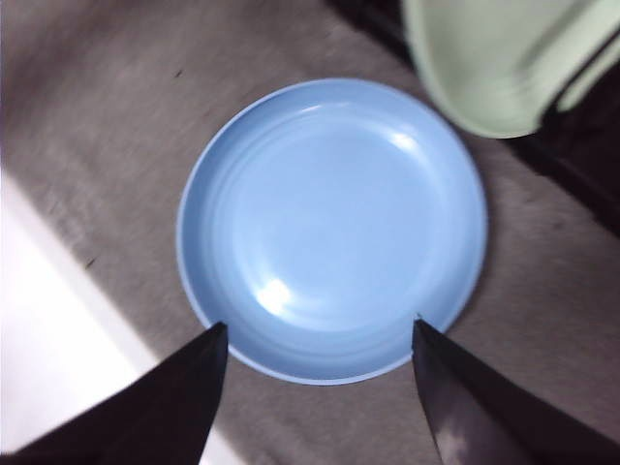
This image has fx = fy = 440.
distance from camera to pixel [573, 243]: 28 centimetres.
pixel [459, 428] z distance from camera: 9 centimetres.
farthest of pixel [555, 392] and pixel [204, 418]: Pixel [555, 392].
